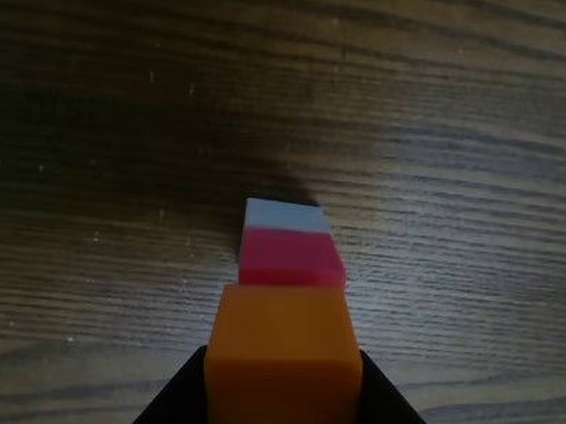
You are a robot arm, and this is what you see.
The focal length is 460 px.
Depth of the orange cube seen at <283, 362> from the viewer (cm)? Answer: 7.3 centimetres
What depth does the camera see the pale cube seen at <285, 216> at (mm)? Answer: 141 millimetres
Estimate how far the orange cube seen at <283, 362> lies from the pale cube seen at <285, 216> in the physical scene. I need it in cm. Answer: 7.1 centimetres
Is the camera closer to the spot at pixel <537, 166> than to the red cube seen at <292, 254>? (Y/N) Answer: N
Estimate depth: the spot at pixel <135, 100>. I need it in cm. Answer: 14.4 centimetres
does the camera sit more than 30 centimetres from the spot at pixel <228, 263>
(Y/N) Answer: N
